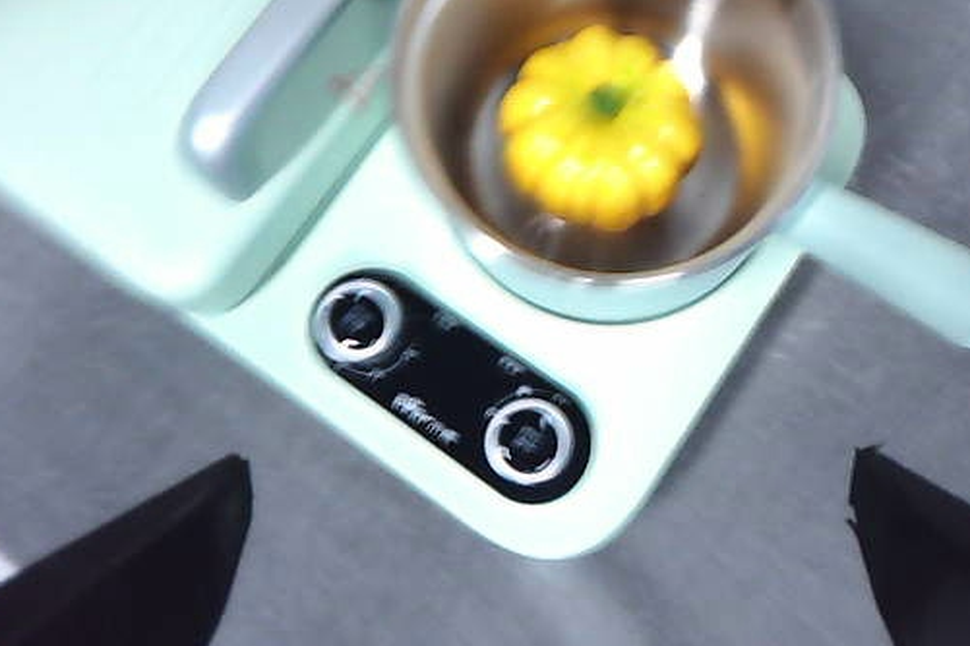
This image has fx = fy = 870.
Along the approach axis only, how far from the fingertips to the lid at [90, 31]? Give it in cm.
28.2 centimetres

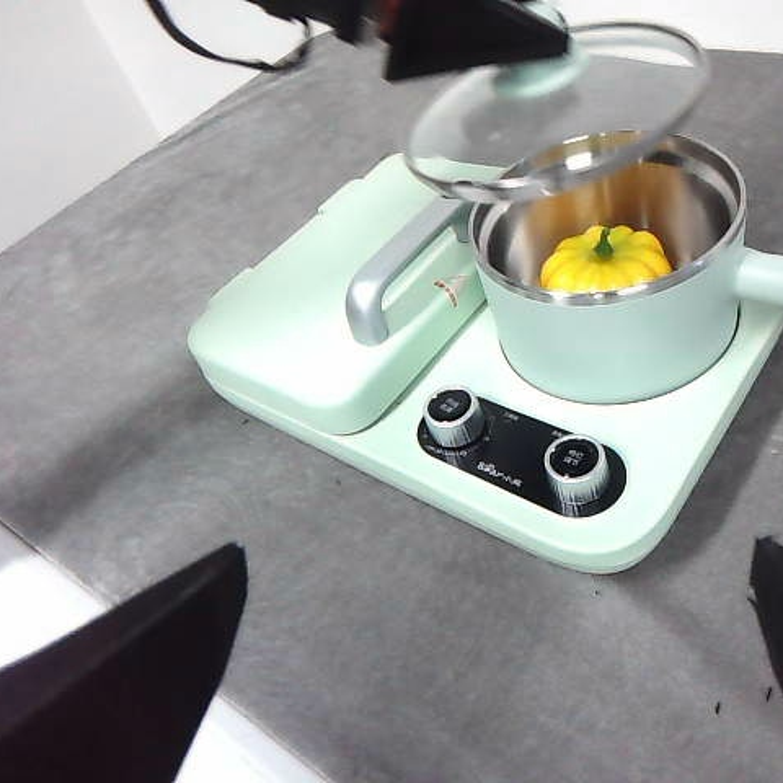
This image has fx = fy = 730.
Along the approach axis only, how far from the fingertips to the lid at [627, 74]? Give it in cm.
32.6 centimetres

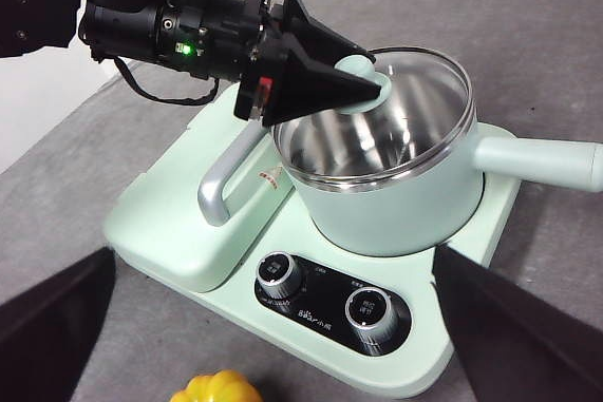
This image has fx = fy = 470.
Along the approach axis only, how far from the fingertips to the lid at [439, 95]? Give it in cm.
26.1 centimetres

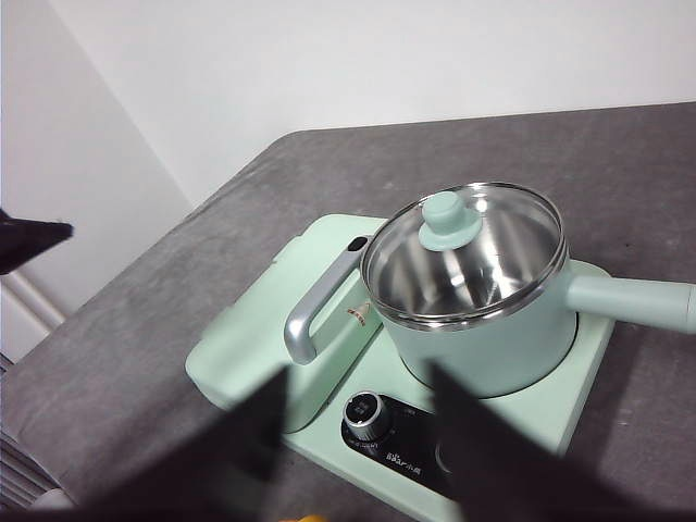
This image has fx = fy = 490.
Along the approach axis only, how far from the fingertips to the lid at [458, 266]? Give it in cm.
24.2 centimetres

